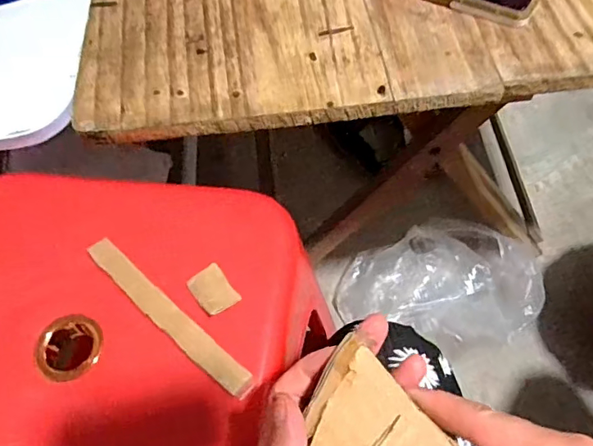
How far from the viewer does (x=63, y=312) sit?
37.4 cm

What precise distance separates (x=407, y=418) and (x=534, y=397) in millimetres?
634

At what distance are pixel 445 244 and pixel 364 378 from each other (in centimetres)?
62.5

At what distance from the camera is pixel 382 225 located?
92.3 centimetres

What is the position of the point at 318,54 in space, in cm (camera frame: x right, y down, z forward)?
(1.8, -13.6, 42.0)

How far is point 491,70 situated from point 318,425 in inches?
11.53

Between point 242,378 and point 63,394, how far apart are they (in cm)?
12.4

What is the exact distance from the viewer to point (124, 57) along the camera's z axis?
0.431 meters

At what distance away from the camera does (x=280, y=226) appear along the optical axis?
40.5cm

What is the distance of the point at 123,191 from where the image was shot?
42.2cm

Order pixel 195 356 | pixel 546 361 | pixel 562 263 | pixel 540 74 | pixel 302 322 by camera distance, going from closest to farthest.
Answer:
pixel 195 356 → pixel 540 74 → pixel 302 322 → pixel 546 361 → pixel 562 263

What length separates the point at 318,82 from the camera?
1.320 feet

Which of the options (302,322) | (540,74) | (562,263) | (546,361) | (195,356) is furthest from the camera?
(562,263)

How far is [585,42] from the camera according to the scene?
40.8 cm

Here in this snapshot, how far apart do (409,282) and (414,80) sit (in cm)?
47.3

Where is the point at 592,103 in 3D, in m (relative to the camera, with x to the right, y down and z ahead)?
(0.622, -0.250, 1.090)

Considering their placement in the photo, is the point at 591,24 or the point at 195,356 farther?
the point at 591,24

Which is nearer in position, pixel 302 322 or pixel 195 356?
pixel 195 356

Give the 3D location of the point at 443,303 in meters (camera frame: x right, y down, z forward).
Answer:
(0.221, 0.122, 0.781)

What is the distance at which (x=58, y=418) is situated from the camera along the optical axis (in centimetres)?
34.0

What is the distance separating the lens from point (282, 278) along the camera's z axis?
15.30 inches

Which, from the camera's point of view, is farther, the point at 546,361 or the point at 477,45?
the point at 546,361

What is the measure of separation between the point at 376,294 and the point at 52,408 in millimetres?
549
